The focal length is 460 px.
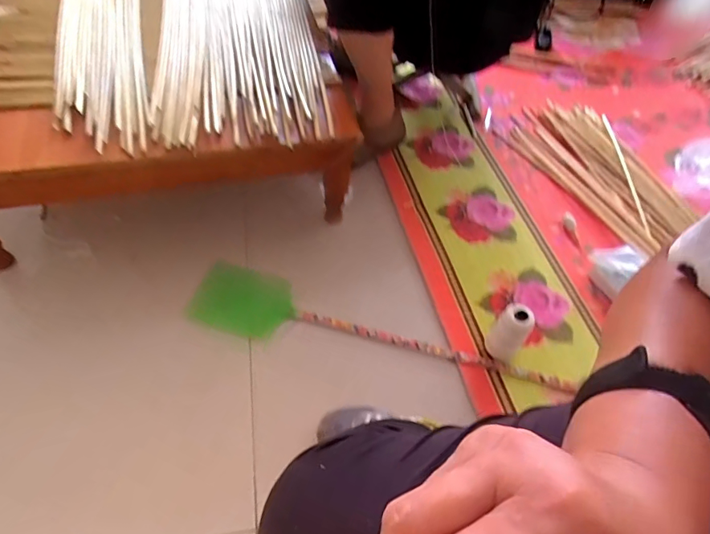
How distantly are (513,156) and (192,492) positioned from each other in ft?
3.24

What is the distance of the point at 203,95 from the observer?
0.79 meters

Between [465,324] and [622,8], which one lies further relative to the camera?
[622,8]

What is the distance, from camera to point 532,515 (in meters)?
0.14

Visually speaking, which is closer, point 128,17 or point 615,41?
point 128,17

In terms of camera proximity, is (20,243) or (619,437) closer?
(619,437)

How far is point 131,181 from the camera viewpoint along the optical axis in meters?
0.75

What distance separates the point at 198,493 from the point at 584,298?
0.77 metres

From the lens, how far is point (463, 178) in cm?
108.9

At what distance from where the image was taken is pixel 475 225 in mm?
1003

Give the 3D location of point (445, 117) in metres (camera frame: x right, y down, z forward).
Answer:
(0.231, -0.383, 1.189)

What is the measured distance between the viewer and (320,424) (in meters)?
0.71

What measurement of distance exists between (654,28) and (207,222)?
2.19 metres

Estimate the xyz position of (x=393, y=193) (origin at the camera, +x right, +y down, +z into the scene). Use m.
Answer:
(0.088, -0.170, 1.073)

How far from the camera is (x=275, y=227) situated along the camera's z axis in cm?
113.4

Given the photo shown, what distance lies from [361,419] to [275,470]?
0.14 m

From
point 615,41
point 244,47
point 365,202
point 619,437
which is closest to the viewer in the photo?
point 619,437

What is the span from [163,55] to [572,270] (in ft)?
2.95

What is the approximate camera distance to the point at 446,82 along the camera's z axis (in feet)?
4.01

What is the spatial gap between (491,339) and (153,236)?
72.4 cm

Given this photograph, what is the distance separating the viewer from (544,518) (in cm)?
13.3

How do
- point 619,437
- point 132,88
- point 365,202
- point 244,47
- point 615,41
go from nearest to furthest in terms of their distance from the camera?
point 619,437 → point 132,88 → point 244,47 → point 365,202 → point 615,41

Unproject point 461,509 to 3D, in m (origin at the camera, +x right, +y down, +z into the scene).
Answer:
(0.034, 0.077, 0.147)
